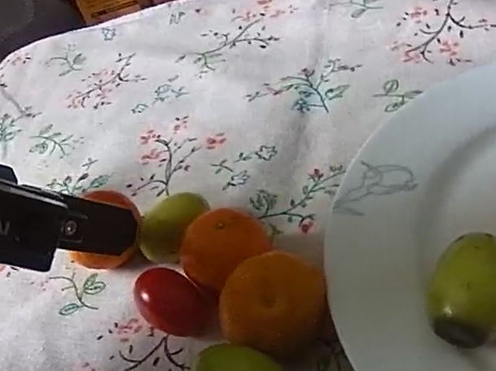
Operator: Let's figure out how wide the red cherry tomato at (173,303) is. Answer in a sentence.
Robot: It's about 1.9 centimetres across.
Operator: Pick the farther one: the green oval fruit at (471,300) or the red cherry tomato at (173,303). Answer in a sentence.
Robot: My answer is the red cherry tomato.
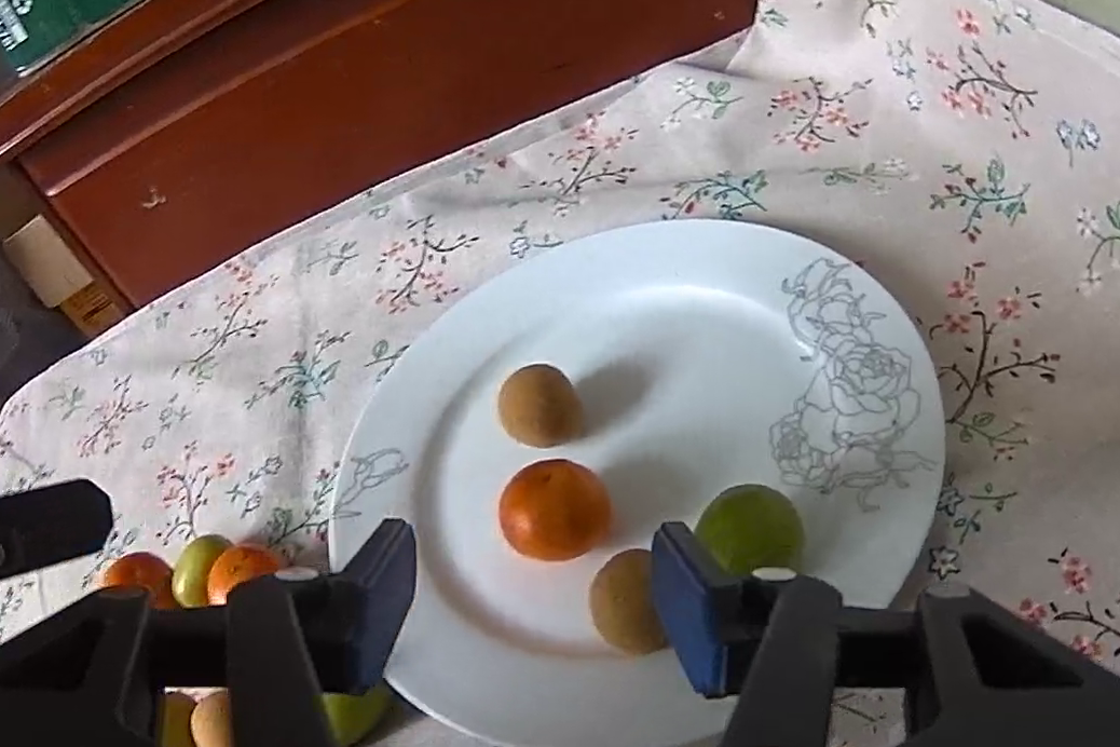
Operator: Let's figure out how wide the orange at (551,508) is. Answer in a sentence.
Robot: It's about 3.3 centimetres across.
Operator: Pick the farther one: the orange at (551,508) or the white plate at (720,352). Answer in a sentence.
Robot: My answer is the white plate.
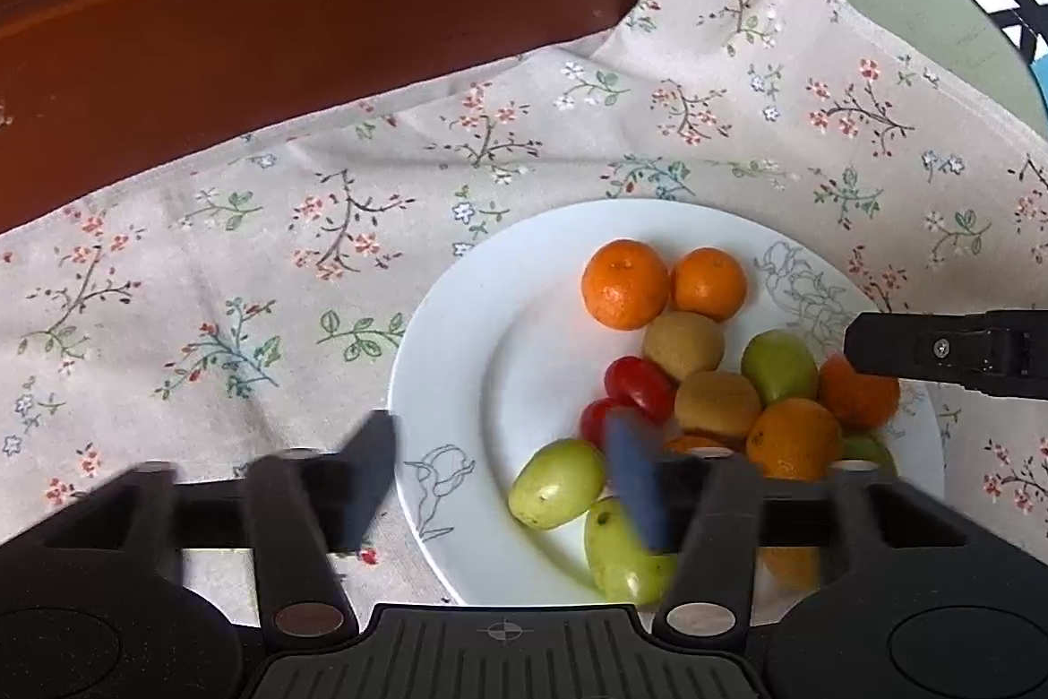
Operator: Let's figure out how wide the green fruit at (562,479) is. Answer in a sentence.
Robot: It's about 3.1 centimetres across.
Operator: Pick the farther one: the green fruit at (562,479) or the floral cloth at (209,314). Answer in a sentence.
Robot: My answer is the floral cloth.
